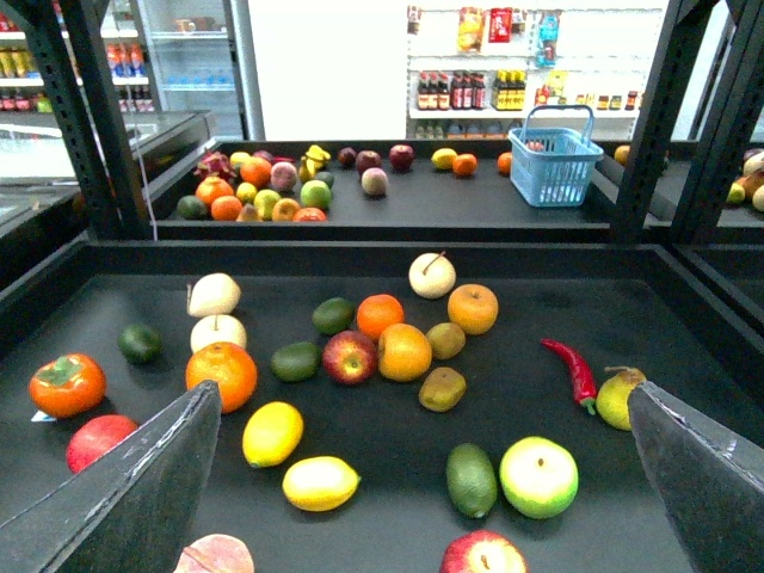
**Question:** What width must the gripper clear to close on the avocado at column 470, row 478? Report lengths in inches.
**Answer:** To fit around the avocado at column 470, row 478, the fingers should spread 2.2 inches.

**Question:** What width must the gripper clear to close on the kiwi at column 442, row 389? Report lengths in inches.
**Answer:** To fit around the kiwi at column 442, row 389, the fingers should spread 2.2 inches.

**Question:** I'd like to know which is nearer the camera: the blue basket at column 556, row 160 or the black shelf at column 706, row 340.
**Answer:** Depth-wise, of the blue basket at column 556, row 160 and the black shelf at column 706, row 340, the nearer is the black shelf.

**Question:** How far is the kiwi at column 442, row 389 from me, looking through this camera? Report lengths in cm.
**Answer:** Seen from the camera, the kiwi at column 442, row 389 lies at a depth of 65.9 centimetres.

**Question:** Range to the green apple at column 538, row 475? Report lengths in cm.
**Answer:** The green apple at column 538, row 475 appears at a camera distance of 51.7 centimetres.

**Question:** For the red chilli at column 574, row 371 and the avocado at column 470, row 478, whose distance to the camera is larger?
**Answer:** Of the red chilli at column 574, row 371 and the avocado at column 470, row 478, the one with the larger depth is the red chilli.

